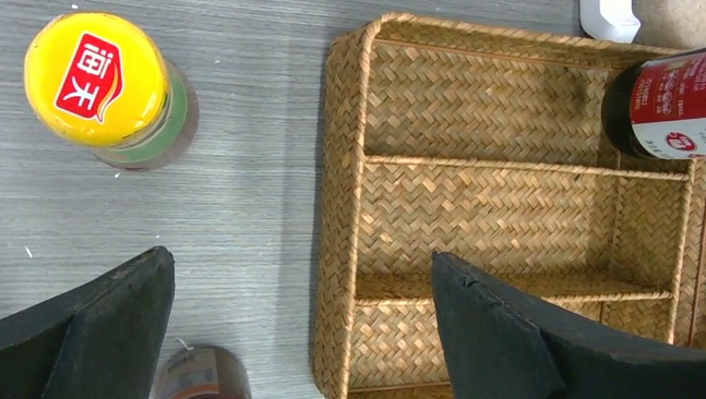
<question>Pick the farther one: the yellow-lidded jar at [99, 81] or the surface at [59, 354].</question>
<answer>The yellow-lidded jar at [99, 81].</answer>
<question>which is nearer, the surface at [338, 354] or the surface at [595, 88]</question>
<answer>The surface at [338, 354].</answer>
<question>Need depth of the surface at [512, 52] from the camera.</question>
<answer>Approximately 35.4cm.</answer>
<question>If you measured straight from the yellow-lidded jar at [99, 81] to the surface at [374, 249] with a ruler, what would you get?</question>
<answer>Approximately 25.3cm.</answer>
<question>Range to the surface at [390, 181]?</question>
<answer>Approximately 33.9cm.</answer>
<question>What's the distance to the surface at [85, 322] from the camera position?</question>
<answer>Approximately 8.5cm.</answer>
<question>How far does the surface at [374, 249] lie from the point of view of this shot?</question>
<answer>Approximately 33.9cm.</answer>
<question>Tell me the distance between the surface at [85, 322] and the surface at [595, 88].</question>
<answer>Approximately 40.1cm.</answer>
